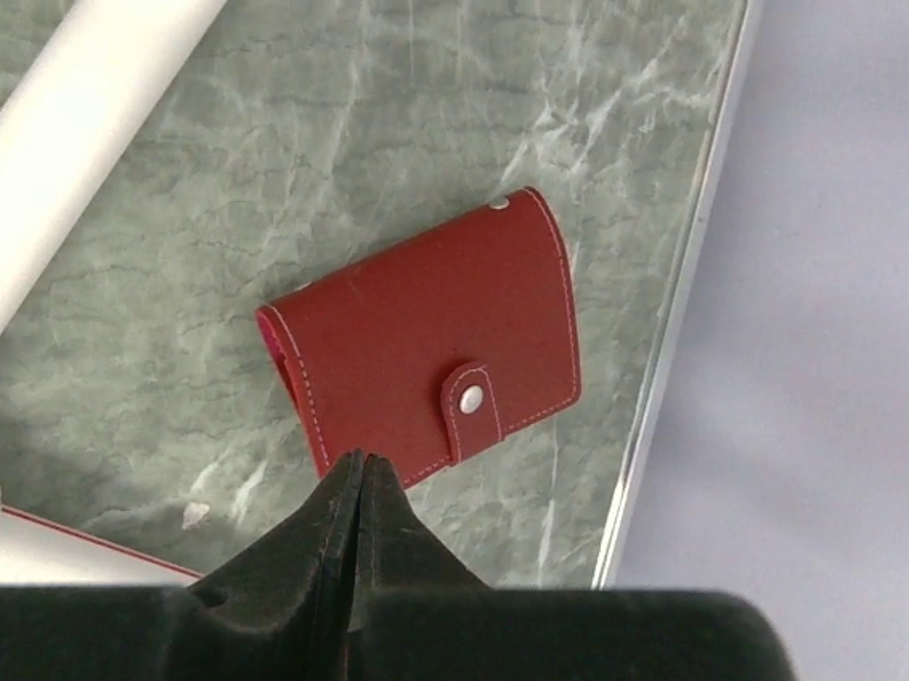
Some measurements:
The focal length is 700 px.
measured fingertip distance to the red card holder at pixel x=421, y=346	2.9 inches
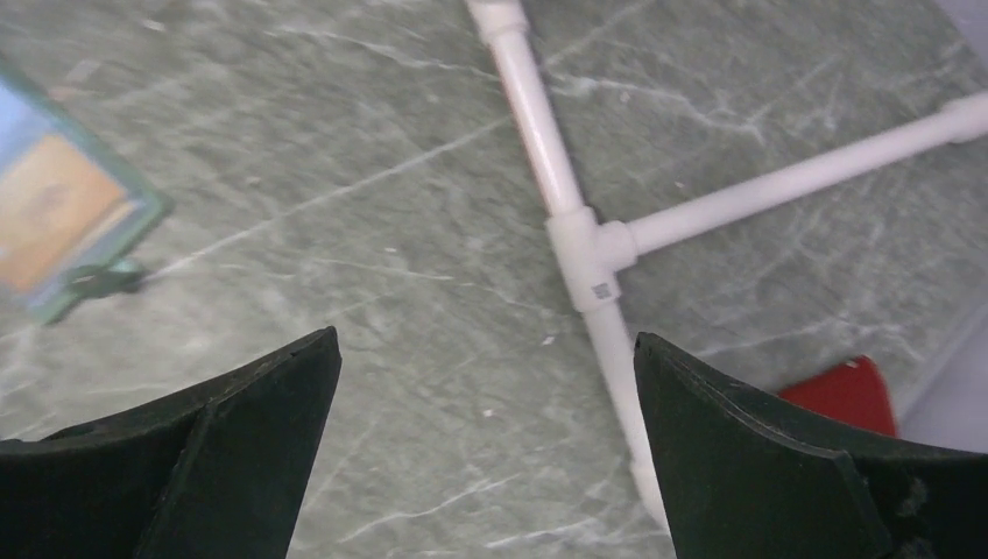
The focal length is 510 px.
measured fingertip distance to the gold credit card	12.2 inches
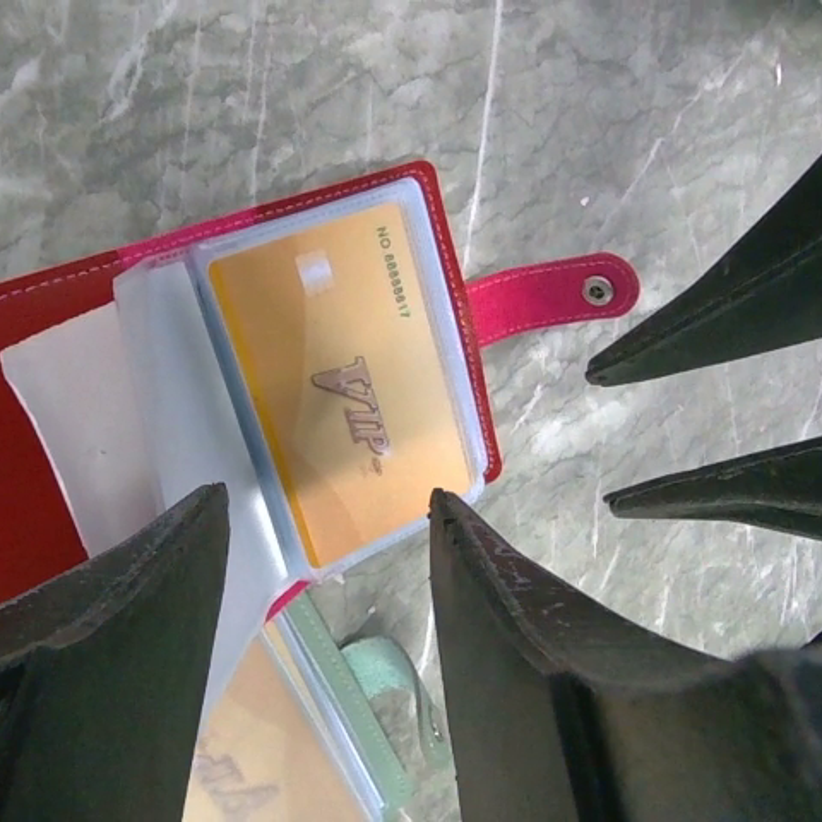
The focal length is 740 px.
measured fingertip distance to the gold credit card at pixel x=321, y=300	2.4 inches
